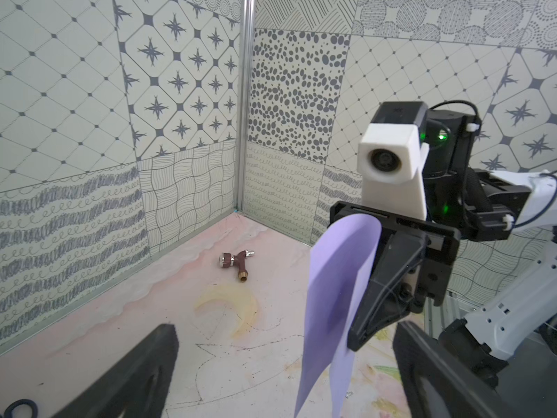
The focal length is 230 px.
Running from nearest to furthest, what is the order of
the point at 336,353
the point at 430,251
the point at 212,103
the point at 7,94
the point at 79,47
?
the point at 336,353, the point at 430,251, the point at 7,94, the point at 79,47, the point at 212,103

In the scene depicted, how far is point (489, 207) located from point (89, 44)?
26.12 inches

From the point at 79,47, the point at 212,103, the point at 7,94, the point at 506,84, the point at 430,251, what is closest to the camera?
the point at 430,251

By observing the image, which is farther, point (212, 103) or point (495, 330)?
point (212, 103)

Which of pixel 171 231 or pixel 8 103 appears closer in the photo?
pixel 8 103

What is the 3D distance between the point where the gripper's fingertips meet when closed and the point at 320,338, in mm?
42

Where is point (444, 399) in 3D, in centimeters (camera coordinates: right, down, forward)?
(5.0, 5.3, 7.0)

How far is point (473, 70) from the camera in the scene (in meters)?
0.51

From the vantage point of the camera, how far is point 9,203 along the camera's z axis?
41.5 centimetres

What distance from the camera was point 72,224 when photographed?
19.97 inches

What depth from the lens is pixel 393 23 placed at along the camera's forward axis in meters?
0.56

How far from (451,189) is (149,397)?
286 mm

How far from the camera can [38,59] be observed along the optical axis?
15.30 inches

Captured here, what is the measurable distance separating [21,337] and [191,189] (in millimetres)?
470

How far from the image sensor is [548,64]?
456mm

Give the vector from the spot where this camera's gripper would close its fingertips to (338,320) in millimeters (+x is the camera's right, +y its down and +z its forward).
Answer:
(32, 13, 42)

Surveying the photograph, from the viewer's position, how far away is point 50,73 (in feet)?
1.33

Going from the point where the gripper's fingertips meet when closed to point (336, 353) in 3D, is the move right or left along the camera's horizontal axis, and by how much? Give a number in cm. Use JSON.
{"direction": "right", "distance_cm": 2.8}

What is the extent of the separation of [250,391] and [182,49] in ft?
2.41

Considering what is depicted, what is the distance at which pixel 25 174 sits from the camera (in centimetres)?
42.1

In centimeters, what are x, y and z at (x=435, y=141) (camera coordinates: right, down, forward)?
(14.2, -5.7, 20.6)

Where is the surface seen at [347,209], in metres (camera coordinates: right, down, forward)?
(0.063, 0.000, 0.211)

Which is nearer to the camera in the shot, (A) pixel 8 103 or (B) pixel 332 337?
(B) pixel 332 337

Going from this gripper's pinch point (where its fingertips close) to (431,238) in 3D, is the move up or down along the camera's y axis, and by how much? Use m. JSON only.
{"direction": "up", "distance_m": 0.027}

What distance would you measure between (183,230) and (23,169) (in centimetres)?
42.1

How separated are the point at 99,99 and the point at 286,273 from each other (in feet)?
1.93

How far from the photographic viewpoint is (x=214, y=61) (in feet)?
2.28
